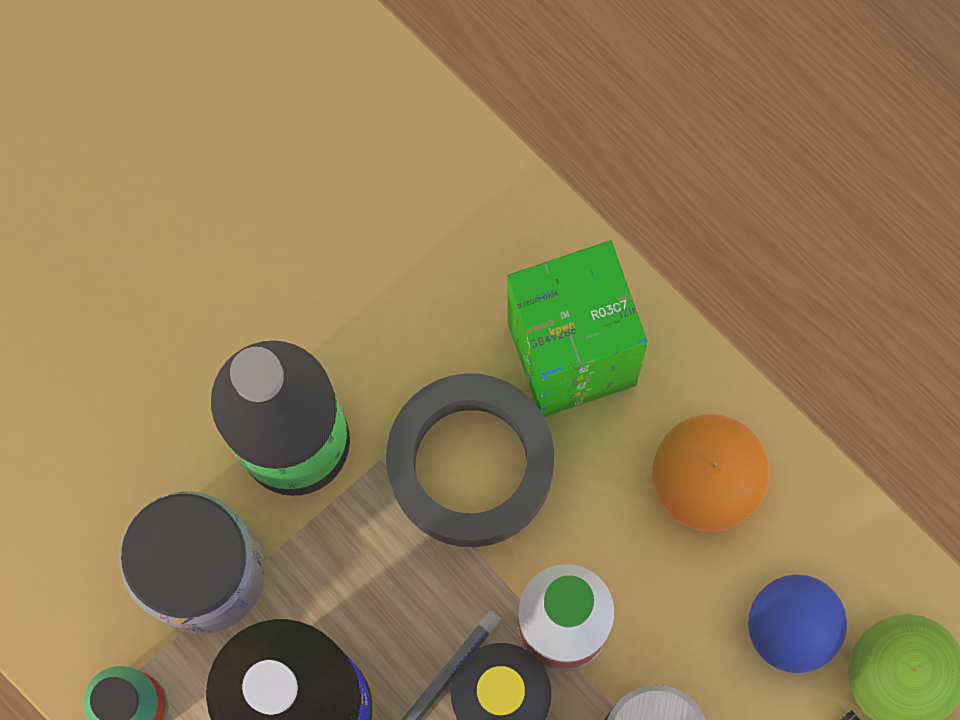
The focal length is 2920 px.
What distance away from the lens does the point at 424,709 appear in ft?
6.412

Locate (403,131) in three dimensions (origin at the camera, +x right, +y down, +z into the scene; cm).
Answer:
(-5.3, -15.9, 202.7)

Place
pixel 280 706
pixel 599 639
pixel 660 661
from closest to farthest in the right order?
pixel 280 706 → pixel 599 639 → pixel 660 661

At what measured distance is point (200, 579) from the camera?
6.100 feet

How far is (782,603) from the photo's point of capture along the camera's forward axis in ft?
6.269

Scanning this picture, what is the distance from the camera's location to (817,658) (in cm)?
191.4

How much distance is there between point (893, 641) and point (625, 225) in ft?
2.787

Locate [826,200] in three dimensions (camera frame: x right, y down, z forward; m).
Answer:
(0.318, -0.147, 2.683)

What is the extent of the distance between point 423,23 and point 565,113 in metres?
0.157

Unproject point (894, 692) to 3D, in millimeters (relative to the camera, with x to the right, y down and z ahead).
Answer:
(269, 216, 1894)

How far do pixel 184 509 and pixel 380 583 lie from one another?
173 mm

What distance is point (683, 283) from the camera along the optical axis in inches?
105.22

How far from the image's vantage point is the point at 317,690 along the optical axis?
1.698 meters

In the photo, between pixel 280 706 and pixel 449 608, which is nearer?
pixel 280 706

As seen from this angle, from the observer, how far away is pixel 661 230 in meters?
2.681

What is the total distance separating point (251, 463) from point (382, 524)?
170 millimetres

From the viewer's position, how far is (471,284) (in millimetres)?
2009

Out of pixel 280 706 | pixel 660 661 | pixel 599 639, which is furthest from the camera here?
pixel 660 661

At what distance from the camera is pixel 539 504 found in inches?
76.35

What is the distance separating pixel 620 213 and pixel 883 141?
0.252 m

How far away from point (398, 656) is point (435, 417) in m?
0.163

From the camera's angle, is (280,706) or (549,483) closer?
(280,706)
